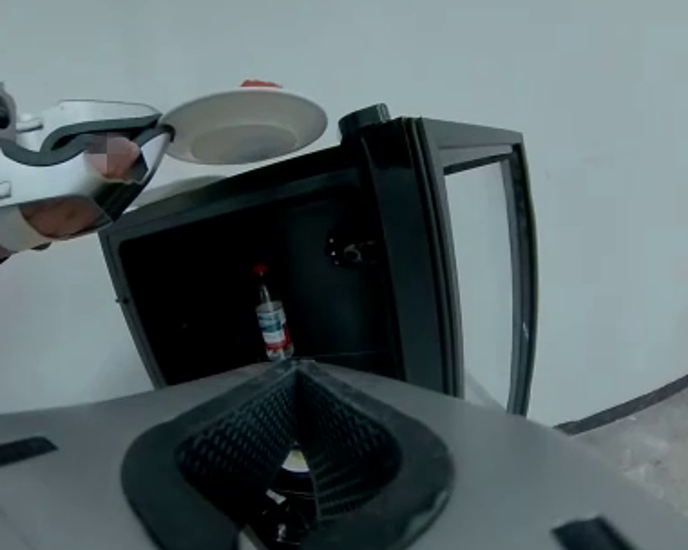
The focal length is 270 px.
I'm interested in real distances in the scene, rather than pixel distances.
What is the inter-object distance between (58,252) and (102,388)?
0.32 metres

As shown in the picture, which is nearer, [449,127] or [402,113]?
[449,127]

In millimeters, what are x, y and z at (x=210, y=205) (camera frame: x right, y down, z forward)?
(-129, -66, 239)

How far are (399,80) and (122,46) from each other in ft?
2.75

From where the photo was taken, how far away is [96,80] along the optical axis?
433 mm

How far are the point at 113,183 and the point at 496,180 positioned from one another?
502 millimetres

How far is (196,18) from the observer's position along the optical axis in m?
0.48

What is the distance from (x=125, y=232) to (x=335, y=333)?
0.46m

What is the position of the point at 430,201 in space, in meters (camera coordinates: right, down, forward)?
(0.054, -0.044, 0.164)

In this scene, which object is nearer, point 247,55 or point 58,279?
point 58,279

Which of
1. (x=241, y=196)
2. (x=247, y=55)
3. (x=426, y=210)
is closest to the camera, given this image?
(x=426, y=210)

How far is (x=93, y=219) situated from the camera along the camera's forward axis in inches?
4.93

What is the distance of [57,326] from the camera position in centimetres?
38.9

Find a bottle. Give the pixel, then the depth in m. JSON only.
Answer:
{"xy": [272, 322], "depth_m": 0.567}

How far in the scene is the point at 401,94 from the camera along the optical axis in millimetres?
511

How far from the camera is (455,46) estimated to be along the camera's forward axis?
459 mm

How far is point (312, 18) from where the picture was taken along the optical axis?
0.47 m

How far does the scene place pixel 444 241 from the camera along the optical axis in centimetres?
17.2
